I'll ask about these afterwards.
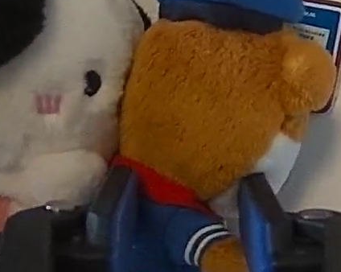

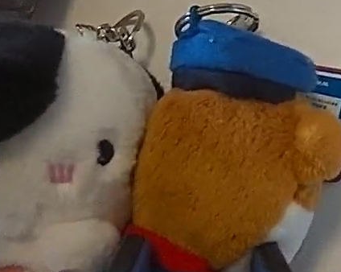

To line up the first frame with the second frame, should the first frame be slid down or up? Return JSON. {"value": "down"}
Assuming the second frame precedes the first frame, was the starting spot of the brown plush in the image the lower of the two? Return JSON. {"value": "yes"}
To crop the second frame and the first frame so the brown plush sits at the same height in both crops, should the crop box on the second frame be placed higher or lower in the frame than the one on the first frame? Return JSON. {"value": "lower"}
